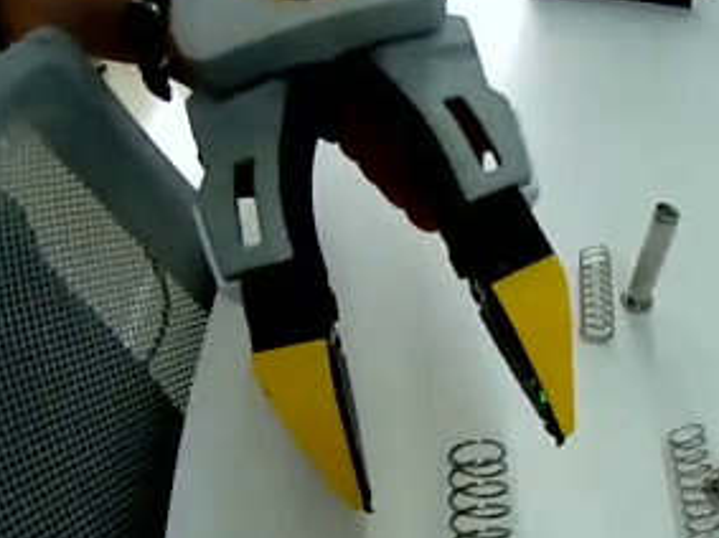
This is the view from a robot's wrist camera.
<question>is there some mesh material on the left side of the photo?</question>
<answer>yes, there's a grey mesh on the left side.</answer>
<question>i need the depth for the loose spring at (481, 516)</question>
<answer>Roughly 171 millimetres from the viewpoint.</answer>
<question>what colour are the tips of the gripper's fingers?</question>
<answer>the fingertips are yellow.</answer>
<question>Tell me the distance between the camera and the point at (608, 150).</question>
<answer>Around 324 millimetres.</answer>
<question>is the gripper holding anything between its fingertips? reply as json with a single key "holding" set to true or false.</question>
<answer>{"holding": false}</answer>
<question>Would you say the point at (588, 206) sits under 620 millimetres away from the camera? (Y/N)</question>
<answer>Y.</answer>
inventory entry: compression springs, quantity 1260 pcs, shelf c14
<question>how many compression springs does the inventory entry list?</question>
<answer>the entry lists 1260 pcs of compression springs.</answer>
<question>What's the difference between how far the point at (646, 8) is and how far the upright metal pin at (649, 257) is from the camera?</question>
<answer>Just about 352 millimetres.</answer>
